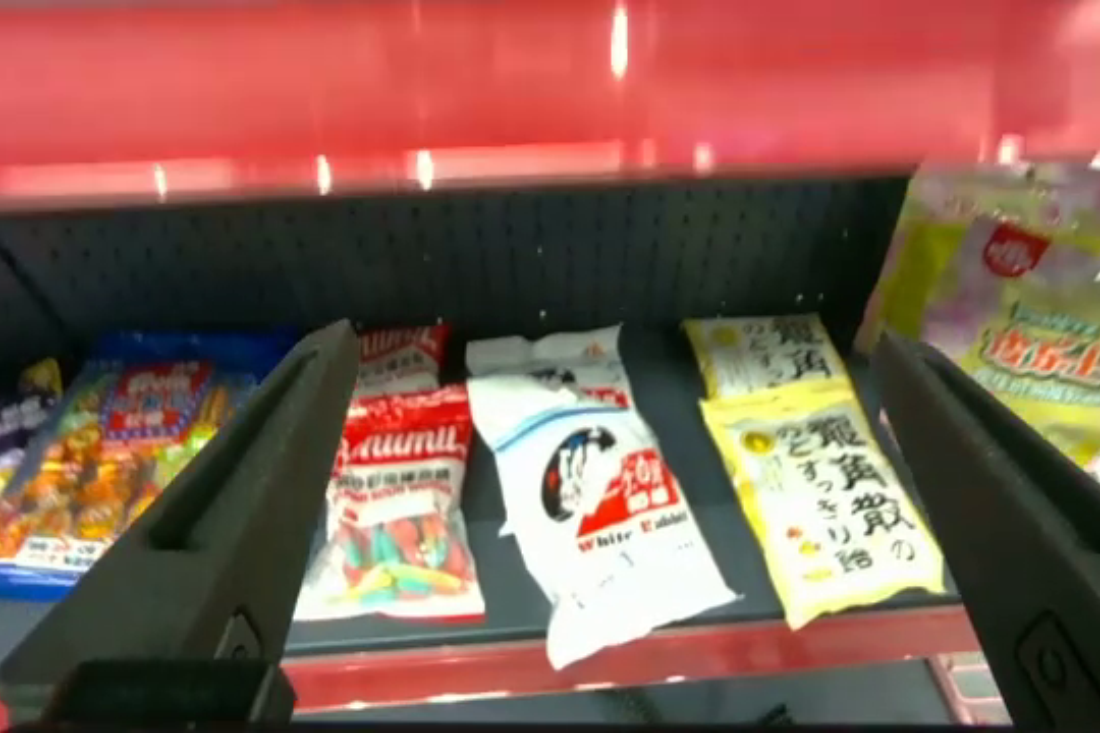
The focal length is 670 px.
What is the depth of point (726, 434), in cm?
51.7
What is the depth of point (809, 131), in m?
0.152
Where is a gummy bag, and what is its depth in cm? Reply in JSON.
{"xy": [392, 569], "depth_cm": 43.9}
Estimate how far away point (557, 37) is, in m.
0.139
